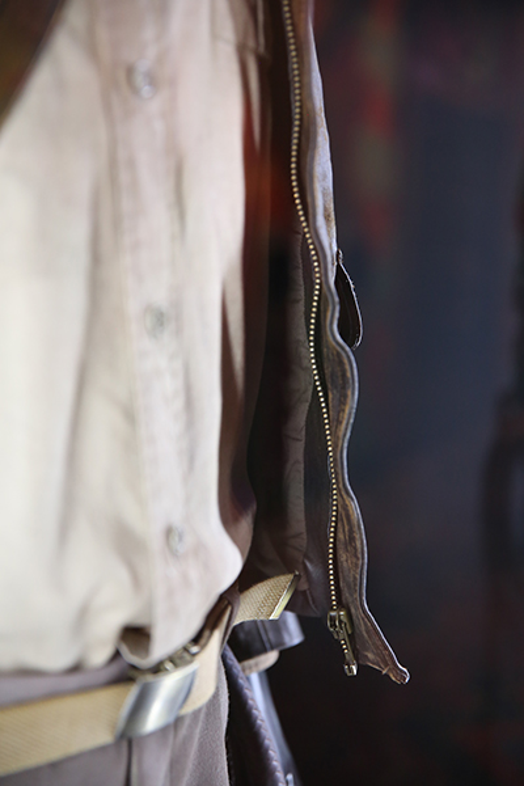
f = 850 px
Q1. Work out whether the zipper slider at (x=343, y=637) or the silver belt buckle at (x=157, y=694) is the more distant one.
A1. the zipper slider

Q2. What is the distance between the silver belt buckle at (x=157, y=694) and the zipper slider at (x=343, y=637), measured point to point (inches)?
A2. 4.6 inches

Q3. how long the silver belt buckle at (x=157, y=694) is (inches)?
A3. 2.0 inches

